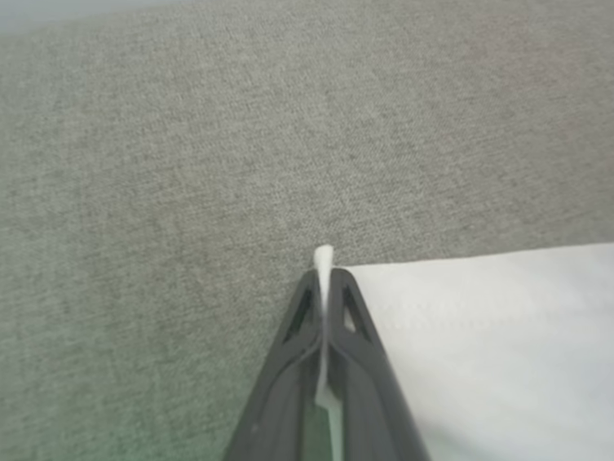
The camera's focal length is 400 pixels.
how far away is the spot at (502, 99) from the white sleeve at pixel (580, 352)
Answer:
3.1 in
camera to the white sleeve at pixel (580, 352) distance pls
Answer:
3.7 in
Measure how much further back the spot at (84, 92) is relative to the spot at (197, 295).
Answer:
1.0 in
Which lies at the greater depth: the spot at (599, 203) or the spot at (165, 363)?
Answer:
the spot at (599, 203)
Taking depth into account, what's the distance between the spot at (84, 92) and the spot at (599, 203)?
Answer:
5.9 in
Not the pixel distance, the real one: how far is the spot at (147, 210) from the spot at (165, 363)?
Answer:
1.5 in
